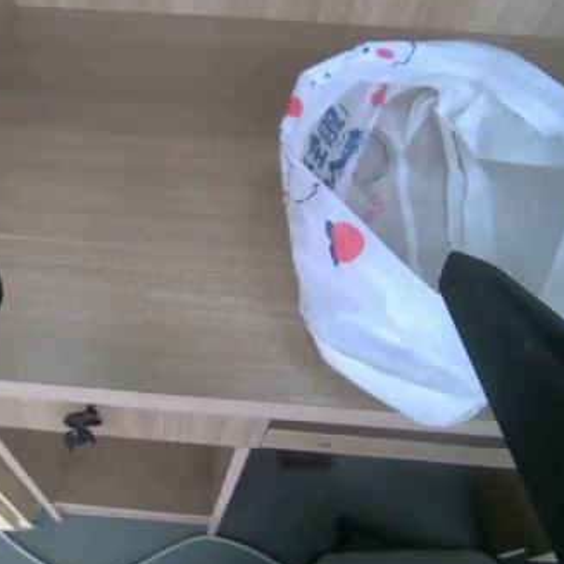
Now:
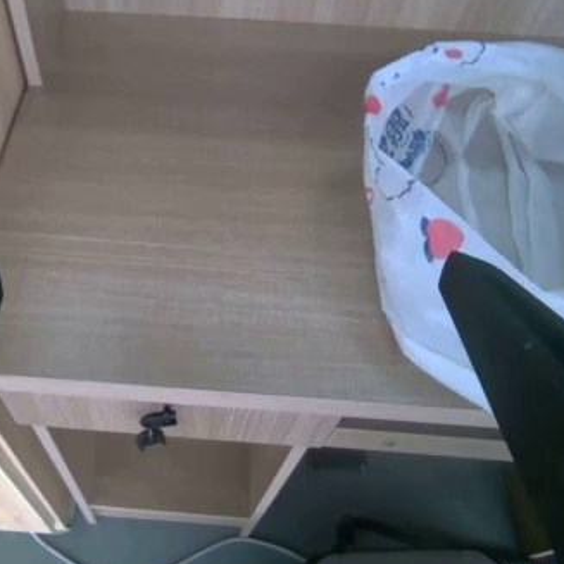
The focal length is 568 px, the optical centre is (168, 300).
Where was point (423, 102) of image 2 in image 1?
[360, 101]
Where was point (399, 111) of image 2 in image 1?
[334, 110]
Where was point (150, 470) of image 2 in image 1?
[112, 469]
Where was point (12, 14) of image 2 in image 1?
out of view
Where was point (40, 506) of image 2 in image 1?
[0, 503]
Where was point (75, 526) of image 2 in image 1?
[41, 524]
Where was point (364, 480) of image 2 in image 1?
[333, 479]
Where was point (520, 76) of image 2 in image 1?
[457, 75]
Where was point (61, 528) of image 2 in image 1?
[26, 525]
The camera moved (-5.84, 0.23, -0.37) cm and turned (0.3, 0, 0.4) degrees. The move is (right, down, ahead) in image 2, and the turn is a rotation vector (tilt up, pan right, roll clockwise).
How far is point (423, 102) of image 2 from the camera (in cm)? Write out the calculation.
In image 1: (360, 101)
Lens distortion: small
Without the rotation = (360, 101) rotated by (-0.3, 0, -0.4) degrees = (358, 103)
Parallax in x = 358 - 423 = -65 px
Pixels from centre = 358 - 168 = 190 px
Depth = (focal length * move right - pixels from centre * move ahead) / parallax = (568 * (-5.84) - 190 * (-0.37)) / (-65) = (-3317.12 - (-70.3)) / (-65) = -3246.82 / (-65) = 50.0 cm
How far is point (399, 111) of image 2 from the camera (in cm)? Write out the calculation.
In image 1: (334, 110)
Lens distortion: small
Without the rotation = (334, 110) rotated by (-0.3, 0, -0.4) degrees = (332, 112)
Parallax in x = 332 - 399 = -67 px
Pixels from centre = 332 - 168 = 164 px
Depth = (focal length * move right - pixels from centre * move ahead) / parallax = (568 * (-5.84) - 164 * (-0.37)) / (-67) = (-3317.12 - (-60.68)) / (-67) = -3256.44 / (-67) = 48.6 cm
